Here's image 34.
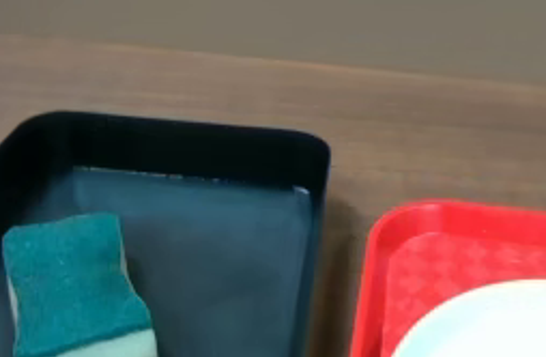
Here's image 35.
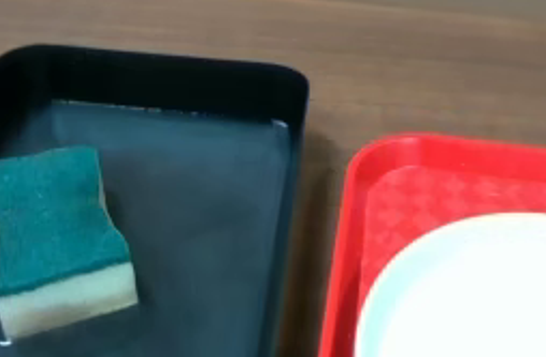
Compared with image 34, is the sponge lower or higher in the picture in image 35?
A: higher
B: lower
A: higher

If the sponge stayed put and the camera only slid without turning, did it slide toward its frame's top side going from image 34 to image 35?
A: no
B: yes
A: no

